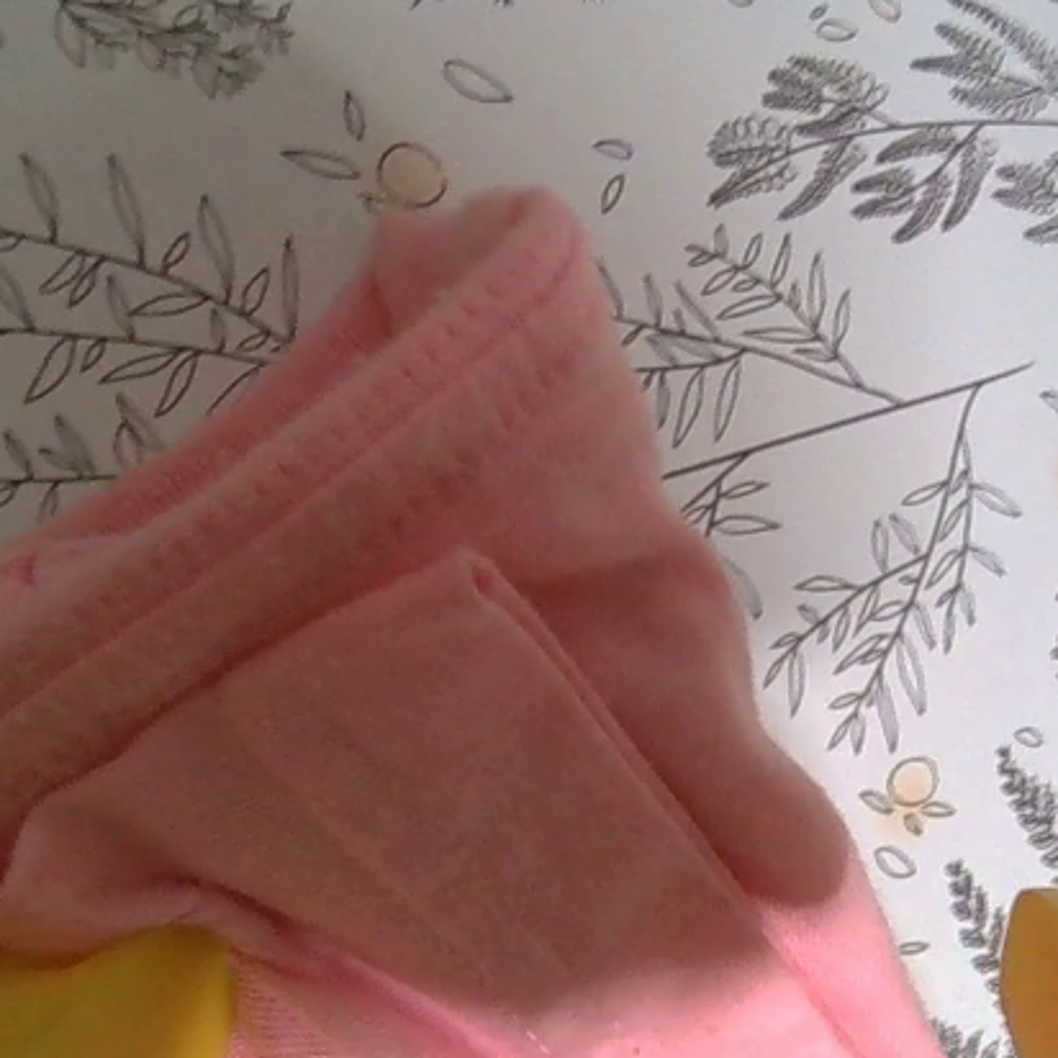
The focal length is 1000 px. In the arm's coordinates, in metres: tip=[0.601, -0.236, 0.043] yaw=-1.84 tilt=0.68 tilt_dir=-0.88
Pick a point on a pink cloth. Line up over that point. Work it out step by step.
Pink cloth: at (368, 694)
Where the gripper would land: (598, 936)
Offset right in the image: about -0.022 m
Offset up in the image: about 0.024 m
Image right, in the arm's axes = (cos(yaw), sin(yaw)) = (cos(-1.84), sin(-1.84)) = (-0.266, -0.964)
Image up, in the arm's axes = (-sin(yaw), cos(yaw)) = (0.964, -0.266)
Move = offset right * image right + offset up * image up = -0.022 * (-0.266, -0.964) + 0.024 * (0.964, -0.266) = (0.029, 0.015) m
New position = tip + move = (0.601, -0.236) + (0.029, 0.015) = (0.630, -0.221) m
Distance to move = sqrt(0.029^2 + 0.015^2) = 0.033 m
Already lined up (within 0.02 m)? 0.033 >= 0.02, so no
